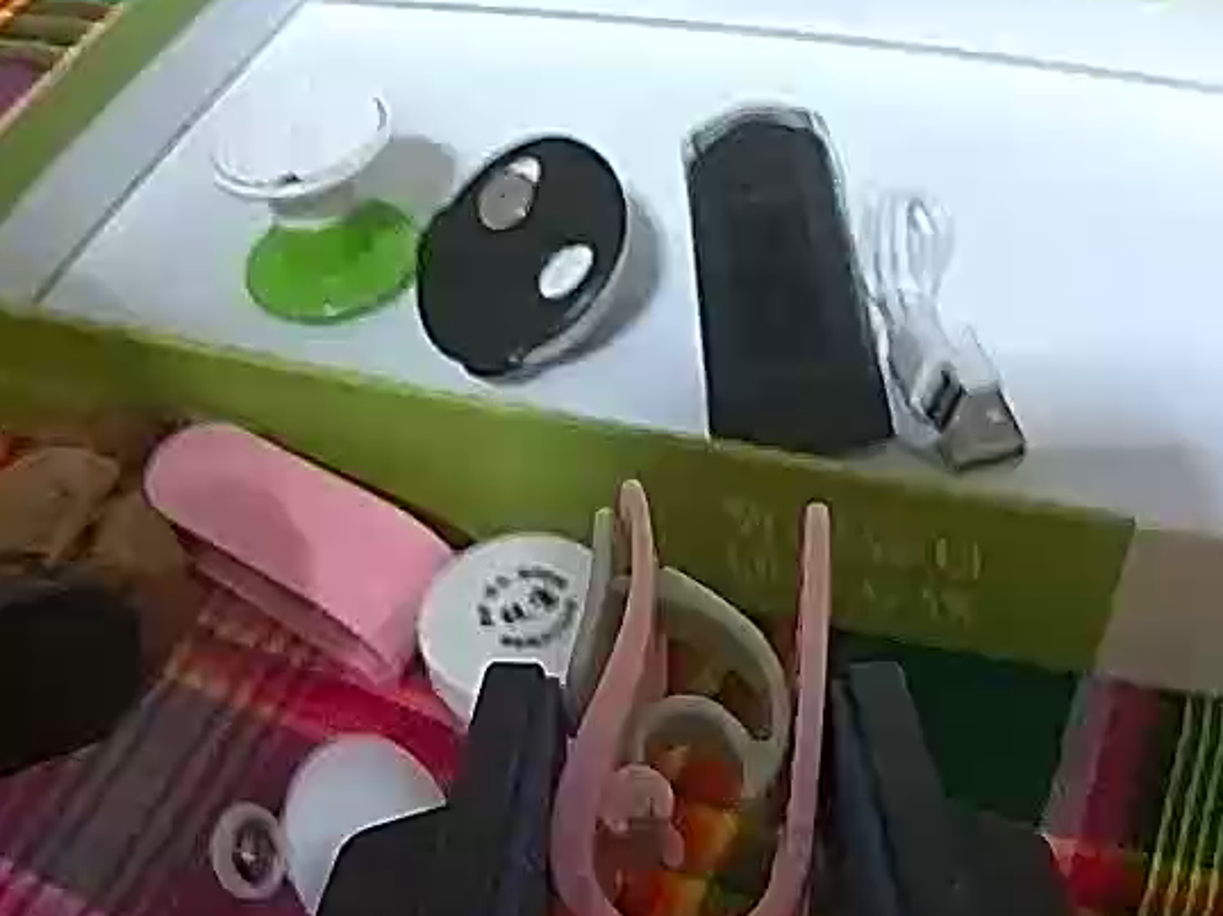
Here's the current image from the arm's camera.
Q1. Is the pink case near (301, 542) over 0.05 m wide?
1: No
2: Yes
A1. 1

Q2. Using the pink case near (301, 542) as the origin, is the dark phone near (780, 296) up or down along the image's vertical axis?
1: up
2: down
A2. 1

Q3. If the pink case near (301, 542) were picked up and set down at the dark phone, which way would it have moved across the image: left or right?
1: right
2: left
A3. 1

